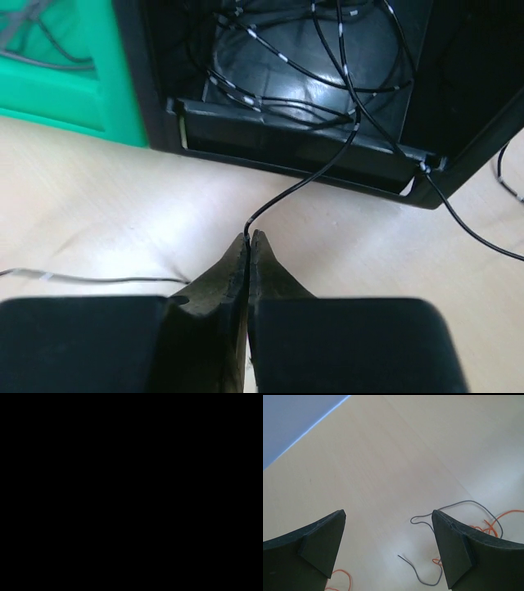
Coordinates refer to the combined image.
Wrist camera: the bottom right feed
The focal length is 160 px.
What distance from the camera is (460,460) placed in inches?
12.03

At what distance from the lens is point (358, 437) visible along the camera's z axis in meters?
0.404

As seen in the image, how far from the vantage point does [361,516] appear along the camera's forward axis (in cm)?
34.2

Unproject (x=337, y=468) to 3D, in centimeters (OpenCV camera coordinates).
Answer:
(-14.4, -6.7, 40.0)

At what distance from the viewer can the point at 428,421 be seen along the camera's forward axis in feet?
1.148

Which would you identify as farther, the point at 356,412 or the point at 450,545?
the point at 356,412

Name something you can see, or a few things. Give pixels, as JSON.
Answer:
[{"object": "curly grey cable", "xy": [427, 584]}]

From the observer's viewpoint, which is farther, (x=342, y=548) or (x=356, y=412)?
(x=356, y=412)

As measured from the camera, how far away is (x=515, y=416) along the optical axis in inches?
11.54

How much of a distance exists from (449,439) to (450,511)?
5.86 inches

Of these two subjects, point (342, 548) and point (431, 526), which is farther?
point (342, 548)

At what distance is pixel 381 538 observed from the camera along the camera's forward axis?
0.315 metres

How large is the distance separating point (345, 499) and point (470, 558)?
32.8cm

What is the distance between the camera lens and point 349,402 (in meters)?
0.451

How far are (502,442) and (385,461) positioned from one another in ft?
0.753

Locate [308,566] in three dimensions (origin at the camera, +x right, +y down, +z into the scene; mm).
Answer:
(-48, 39, 88)

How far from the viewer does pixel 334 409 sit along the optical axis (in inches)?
18.28

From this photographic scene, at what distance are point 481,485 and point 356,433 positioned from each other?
317 millimetres
